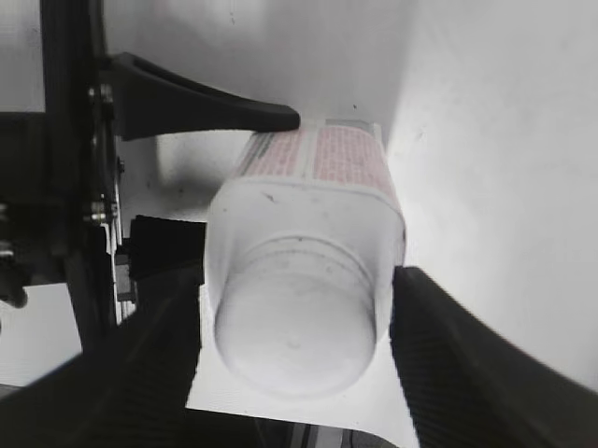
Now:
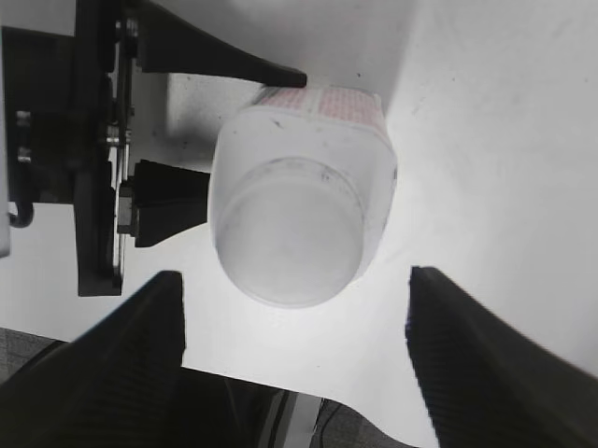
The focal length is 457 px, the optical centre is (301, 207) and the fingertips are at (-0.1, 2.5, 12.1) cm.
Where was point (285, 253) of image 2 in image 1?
[290, 348]
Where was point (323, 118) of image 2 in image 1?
[319, 183]
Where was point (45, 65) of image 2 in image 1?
[17, 150]
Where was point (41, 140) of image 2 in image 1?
[21, 230]
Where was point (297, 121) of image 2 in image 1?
[291, 192]
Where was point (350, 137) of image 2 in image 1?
[350, 204]
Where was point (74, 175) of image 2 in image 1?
[61, 260]
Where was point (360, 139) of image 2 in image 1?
[361, 205]
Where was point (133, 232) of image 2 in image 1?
[133, 301]
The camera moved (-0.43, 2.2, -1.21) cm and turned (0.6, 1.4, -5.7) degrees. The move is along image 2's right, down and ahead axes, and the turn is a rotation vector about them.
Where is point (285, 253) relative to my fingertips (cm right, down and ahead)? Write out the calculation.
In image 1: (290, 348)
Lens distortion: small
Without the rotation = (290, 348) rotated by (-0.6, -1.4, 5.7) degrees = (265, 351)
Parallax in y = 351 - 253 = 98 px
Pixels from centre = 351 - 207 = 144 px
Depth = (focal length * move down - pixels from centre * move ahead) / parallax = (457 * 2.2 - 144 * (-1.21)) / 98 = (1005.4 - (-174.24)) / 98 = 1179.64 / 98 = 12.0 cm
Right of the camera = (x - centre x) * depth / focal length = (285 - 301) * 12.0 / 457 = -0.4 cm
Down from the camera = (y - centre y) * depth / focal length = (253 - 207) * 12.0 / 457 = 1.2 cm
Offset = (right, down, depth) - fingertips = (-0.4, 1.2, 12.0) - (-0.1, 2.5, 12.1) = (-0.3, -1.3, -0.1) cm
Is that point where the fingertips would close? maybe
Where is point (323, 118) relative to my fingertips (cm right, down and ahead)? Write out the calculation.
In image 1: (319, 183)
Lens distortion: small
Without the rotation = (319, 183) rotated by (-0.6, -1.4, 5.7) degrees = (310, 189)
Parallax in y = 189 - 118 = 71 px
Pixels from centre = 189 - 207 = -18 px
Depth = (focal length * move down - pixels from centre * move ahead) / parallax = (457 * 2.2 - (-18) * (-1.21)) / 71 = (1005.4 - 21.78) / 71 = 983.62 / 71 = 13.9 cm
Right of the camera = (x - centre x) * depth / focal length = (323 - 301) * 13.9 / 457 = 0.7 cm
Down from the camera = (y - centre y) * depth / focal length = (118 - 207) * 13.9 / 457 = -2.7 cm
Offset = (right, down, depth) - fingertips = (0.7, -2.7, 13.9) - (-0.1, 2.5, 12.1) = (0.8, -5.2, 1.8) cm
Is that point where the fingertips would close? no
